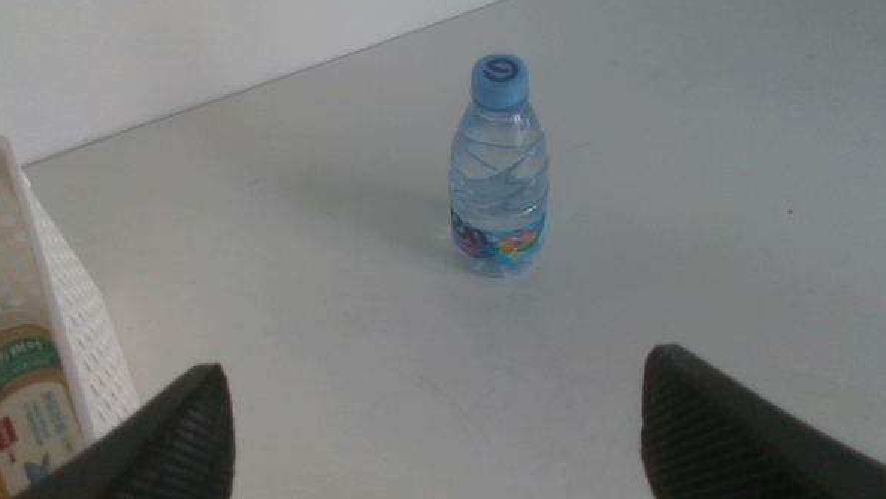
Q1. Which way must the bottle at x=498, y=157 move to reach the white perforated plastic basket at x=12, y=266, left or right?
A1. left

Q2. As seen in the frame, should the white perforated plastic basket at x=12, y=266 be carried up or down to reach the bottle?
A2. up

